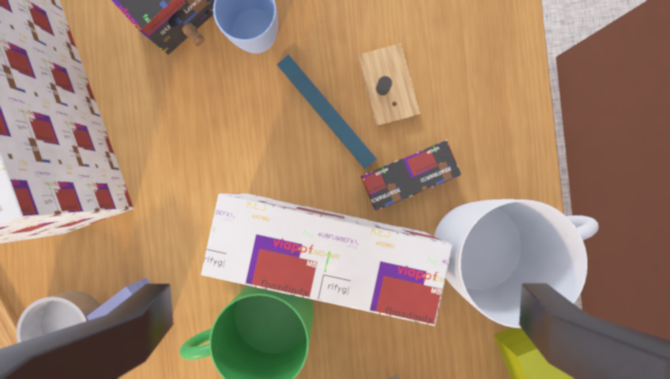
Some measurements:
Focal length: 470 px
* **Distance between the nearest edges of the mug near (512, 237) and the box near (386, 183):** 1.0 in
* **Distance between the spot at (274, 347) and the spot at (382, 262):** 6.6 in
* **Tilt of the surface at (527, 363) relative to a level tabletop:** 0°
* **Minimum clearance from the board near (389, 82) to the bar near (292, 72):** 0.8 in
